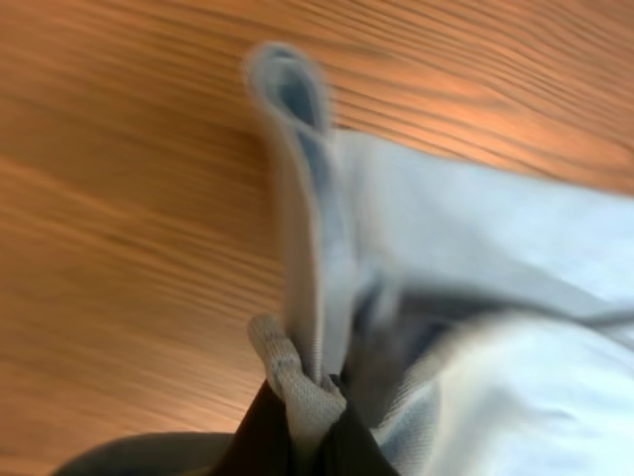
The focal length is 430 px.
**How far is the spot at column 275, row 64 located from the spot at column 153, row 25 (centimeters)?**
6.5 cm.

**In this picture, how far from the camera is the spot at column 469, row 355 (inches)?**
9.1 in.

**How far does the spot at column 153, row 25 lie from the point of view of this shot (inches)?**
8.5 in.

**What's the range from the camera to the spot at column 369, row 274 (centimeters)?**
22.3 cm.

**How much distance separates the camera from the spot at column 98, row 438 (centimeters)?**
25.1 cm.

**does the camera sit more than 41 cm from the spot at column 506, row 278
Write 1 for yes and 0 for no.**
0

